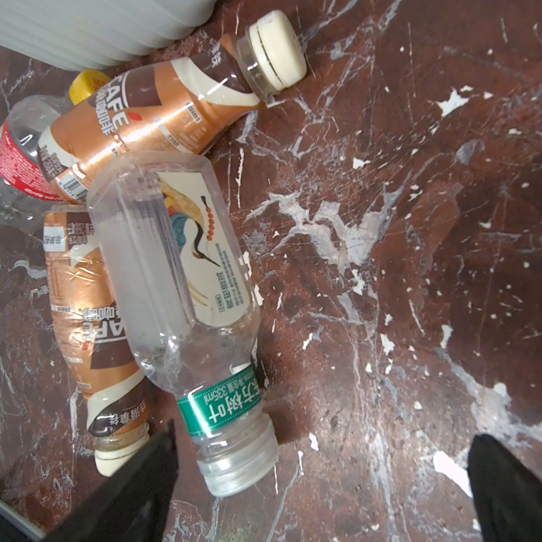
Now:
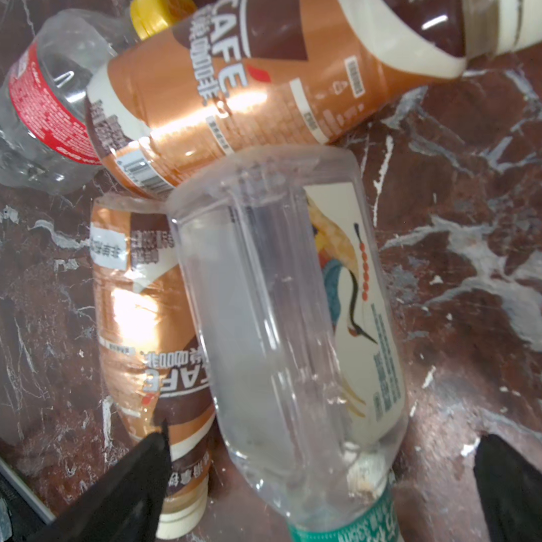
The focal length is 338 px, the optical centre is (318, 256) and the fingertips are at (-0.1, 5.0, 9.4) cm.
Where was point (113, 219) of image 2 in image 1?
[56, 219]
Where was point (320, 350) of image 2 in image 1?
[170, 263]
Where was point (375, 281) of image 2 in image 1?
[221, 232]
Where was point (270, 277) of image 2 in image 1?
[137, 223]
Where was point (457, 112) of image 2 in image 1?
[274, 126]
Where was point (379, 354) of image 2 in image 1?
[222, 273]
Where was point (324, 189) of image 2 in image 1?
[174, 174]
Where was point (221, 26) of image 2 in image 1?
[112, 92]
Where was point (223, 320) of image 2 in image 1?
[117, 258]
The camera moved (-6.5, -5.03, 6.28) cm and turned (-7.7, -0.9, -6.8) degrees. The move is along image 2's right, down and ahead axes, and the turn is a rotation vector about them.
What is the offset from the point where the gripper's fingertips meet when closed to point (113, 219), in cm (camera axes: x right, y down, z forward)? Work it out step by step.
Same point in image 1: (56, 219)
Lens distortion: small
Without the rotation = (56, 219) rotated by (7.7, 0.9, 6.8) degrees = (66, 141)
Parallax in y = 141 - 219 = -78 px
Pixels from centre = 141 - 256 = -115 px
Depth = (focal length · move down - pixels from centre · move ahead) / parallax = (338 · (-5.03) - (-115) · 6.28) / (-78) = (-1700.14 - (-722.2)) / (-78) = -977.94 / (-78) = 12.5 cm
Right of the camera = (x - centre x) · depth / focal length = (113 - 318) · 12.5 / 338 = -7.6 cm
Down from the camera = (y - centre y) · depth / focal length = (219 - 256) · 12.5 / 338 = -1.4 cm
Offset = (right, down, depth) - fingertips = (-7.6, -1.4, 12.5) - (-0.1, 5.0, 9.4) = (-7.5, -6.4, 3.1) cm
If I closed now, would that point be between the fingertips? no
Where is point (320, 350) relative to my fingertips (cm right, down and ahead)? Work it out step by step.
Same point in image 1: (170, 263)
Lens distortion: small
Without the rotation = (170, 263) rotated by (7.7, 0.9, 6.8) degrees = (178, 200)
Parallax in y = 200 - 350 = -150 px
Pixels from centre = 200 - 256 = -56 px
Depth = (focal length · move down - pixels from centre · move ahead) / parallax = (338 · (-5.03) - (-56) · 6.28) / (-150) = (-1700.14 - (-351.68)) / (-150) = -1348.46 / (-150) = 9.0 cm
Right of the camera ≈ 0.1 cm
Down from the camera ≈ 2.3 cm
Offset = (right, down, depth) - fingertips = (0.1, 2.3, 9.0) - (-0.1, 5.0, 9.4) = (0.2, -2.7, -0.4) cm
If I closed now, would that point be between the fingertips? no
